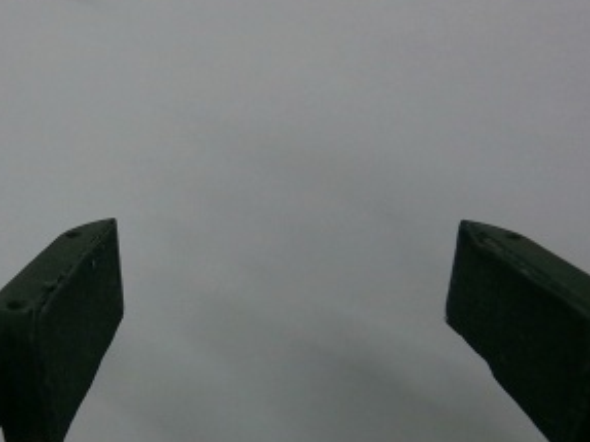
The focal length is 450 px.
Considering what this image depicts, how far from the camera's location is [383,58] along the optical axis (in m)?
0.20

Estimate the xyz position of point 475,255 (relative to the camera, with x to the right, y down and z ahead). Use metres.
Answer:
(0.035, 0.007, 0.091)

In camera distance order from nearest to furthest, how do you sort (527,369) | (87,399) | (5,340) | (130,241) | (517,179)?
(5,340) < (527,369) < (87,399) < (130,241) < (517,179)

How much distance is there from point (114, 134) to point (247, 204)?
0.190 ft

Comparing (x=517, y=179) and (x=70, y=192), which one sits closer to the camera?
(x=70, y=192)

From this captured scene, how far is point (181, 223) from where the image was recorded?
0.464 ft

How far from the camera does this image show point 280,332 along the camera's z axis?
0.13 meters

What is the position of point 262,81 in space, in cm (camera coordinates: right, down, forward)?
(-1.4, -5.8, 18.5)

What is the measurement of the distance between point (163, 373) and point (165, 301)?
0.067ft

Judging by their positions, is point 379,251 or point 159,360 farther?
point 379,251

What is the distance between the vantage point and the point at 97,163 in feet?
0.49

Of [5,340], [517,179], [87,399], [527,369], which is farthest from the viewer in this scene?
[517,179]

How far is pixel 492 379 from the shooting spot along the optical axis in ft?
0.42

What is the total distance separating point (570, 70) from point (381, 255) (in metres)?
0.14

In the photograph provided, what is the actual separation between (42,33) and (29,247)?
11.2 centimetres

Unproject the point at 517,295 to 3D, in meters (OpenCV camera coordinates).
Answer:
(0.038, 0.013, 0.082)

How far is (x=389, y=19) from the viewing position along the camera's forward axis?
0.22 metres

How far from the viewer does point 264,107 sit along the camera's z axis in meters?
0.18

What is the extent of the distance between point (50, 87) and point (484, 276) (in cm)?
16.7

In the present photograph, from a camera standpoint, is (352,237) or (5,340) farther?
(352,237)

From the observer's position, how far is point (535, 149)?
7.18 inches

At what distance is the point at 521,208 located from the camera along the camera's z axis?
164 millimetres
